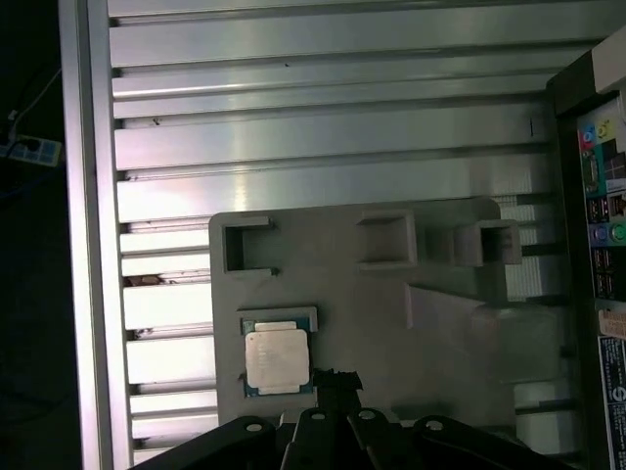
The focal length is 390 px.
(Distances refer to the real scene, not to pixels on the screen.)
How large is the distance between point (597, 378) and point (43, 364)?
1.275 metres

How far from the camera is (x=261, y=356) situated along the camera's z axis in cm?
26.6

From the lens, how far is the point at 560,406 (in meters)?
0.291

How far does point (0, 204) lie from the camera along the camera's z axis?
108.2 centimetres

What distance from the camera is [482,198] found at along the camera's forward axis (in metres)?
0.292

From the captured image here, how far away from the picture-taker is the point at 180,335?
0.287 meters

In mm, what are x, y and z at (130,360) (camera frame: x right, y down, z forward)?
(-135, 89, 284)

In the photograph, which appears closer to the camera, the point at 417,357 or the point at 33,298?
the point at 417,357

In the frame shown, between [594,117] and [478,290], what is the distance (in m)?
0.144

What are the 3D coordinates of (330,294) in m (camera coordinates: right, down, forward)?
(0.013, 0.040, 0.283)

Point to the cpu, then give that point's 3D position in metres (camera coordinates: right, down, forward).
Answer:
[276,359], at (-0.025, 0.083, 0.266)

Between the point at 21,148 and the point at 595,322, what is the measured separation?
1342 mm

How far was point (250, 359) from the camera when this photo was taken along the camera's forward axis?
26.5 cm

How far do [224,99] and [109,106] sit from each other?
0.287ft

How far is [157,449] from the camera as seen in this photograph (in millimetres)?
282

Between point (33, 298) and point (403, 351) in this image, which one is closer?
point (403, 351)

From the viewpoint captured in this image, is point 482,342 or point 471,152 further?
point 471,152

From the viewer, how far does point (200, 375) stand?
0.285 metres
